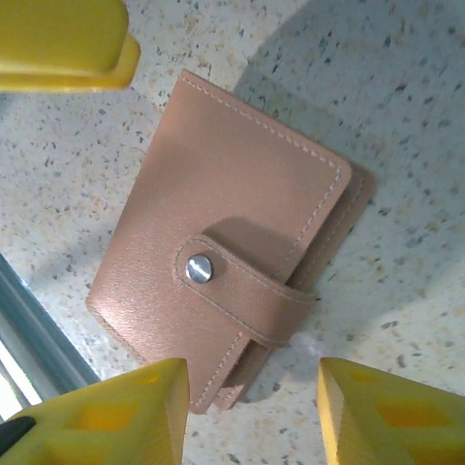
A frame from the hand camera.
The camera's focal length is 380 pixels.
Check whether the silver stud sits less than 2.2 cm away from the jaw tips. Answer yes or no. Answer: No
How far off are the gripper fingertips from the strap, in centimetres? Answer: The Euclidean distance from the gripper fingertips to the strap is 3.1 cm.
